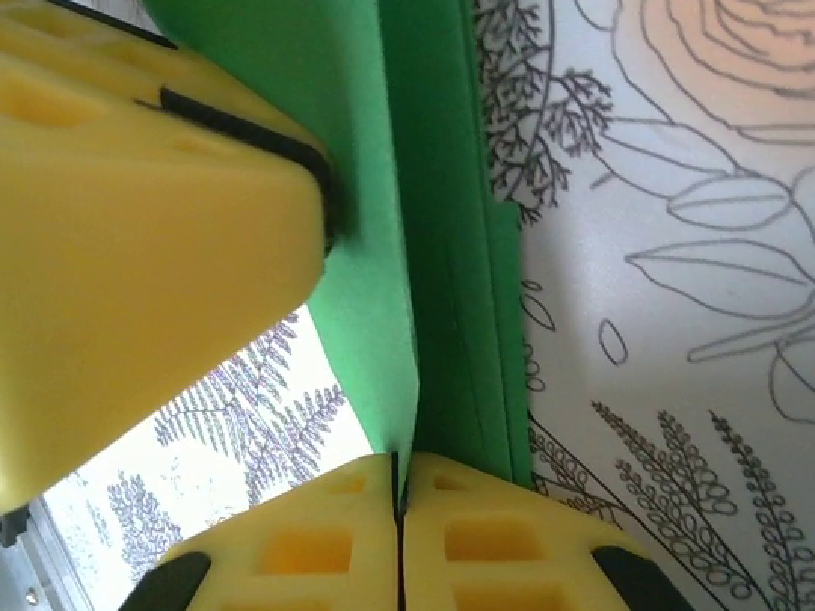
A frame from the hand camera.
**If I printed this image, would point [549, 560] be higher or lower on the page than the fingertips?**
lower

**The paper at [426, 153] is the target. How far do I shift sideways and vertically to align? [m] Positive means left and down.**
[-0.003, -0.052]

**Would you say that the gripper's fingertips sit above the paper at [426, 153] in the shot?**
no

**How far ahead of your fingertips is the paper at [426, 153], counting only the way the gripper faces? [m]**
0.006

